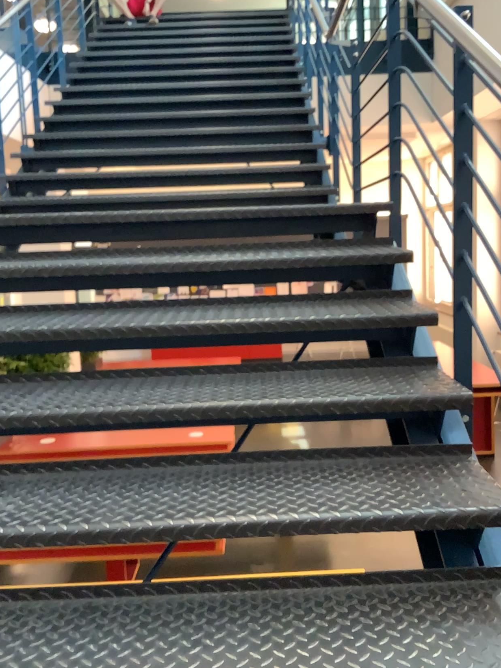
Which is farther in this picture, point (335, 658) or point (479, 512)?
point (479, 512)

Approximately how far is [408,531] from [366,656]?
30 cm

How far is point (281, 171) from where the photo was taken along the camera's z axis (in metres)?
4.24

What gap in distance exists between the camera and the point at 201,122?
487cm

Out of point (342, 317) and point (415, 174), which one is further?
point (415, 174)

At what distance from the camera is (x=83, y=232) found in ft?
8.22

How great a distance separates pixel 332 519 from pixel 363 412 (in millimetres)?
393

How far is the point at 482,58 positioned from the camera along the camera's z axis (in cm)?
126

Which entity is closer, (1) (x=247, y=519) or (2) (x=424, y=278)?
(1) (x=247, y=519)

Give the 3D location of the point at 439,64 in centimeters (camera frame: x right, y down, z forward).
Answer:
(60, -86, 204)

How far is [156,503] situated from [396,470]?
57cm

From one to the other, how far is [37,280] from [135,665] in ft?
4.70

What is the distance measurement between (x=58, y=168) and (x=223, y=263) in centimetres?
247

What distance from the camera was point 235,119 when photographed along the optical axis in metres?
4.86

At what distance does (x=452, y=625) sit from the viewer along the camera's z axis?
126 centimetres

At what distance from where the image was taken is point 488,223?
1.66 meters

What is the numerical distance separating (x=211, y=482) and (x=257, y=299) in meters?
0.81

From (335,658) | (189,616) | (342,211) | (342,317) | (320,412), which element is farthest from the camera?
(342,211)

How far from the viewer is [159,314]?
2098 mm

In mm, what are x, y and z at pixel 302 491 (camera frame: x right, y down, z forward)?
(118, 355, 1487)

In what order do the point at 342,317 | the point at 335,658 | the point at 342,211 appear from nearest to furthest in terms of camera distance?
the point at 335,658
the point at 342,317
the point at 342,211

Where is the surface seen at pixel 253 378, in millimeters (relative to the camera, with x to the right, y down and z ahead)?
(9, 120, 1773)

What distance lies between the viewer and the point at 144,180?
4212 mm
